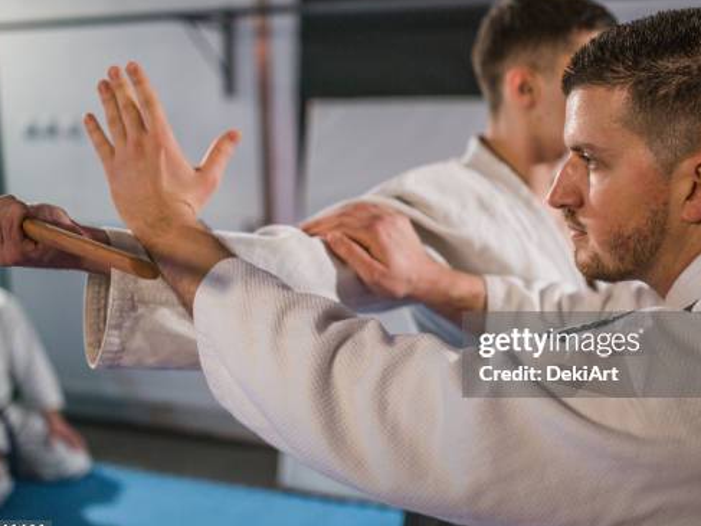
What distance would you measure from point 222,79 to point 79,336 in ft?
5.21

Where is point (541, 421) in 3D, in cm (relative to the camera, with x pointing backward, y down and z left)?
(-70, 16, -19)

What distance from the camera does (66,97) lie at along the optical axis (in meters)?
3.61

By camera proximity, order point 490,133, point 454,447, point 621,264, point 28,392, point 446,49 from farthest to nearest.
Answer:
point 28,392 → point 446,49 → point 490,133 → point 621,264 → point 454,447

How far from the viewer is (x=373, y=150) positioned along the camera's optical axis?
2.96 metres

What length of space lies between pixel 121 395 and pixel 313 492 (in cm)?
134

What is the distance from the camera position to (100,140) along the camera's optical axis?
81 cm

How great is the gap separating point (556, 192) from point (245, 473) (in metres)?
2.60

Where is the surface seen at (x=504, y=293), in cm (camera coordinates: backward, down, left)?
(-125, 5, -28)

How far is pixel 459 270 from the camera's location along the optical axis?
1333mm

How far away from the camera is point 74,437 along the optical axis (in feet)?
10.7

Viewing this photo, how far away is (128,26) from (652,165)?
315 centimetres

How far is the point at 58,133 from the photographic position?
3.64 metres

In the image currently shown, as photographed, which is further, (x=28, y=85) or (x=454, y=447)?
(x=28, y=85)

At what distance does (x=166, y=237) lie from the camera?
32.8 inches

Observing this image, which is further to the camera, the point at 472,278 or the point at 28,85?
the point at 28,85

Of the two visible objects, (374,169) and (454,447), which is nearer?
(454,447)

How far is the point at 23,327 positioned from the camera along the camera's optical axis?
3.37 metres

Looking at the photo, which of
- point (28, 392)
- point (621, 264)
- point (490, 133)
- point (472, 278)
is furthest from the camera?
point (28, 392)

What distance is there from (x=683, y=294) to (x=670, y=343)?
189mm

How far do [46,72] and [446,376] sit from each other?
351 centimetres

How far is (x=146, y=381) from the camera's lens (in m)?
3.66

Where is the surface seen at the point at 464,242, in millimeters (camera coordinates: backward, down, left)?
(-1306, -38, -213)
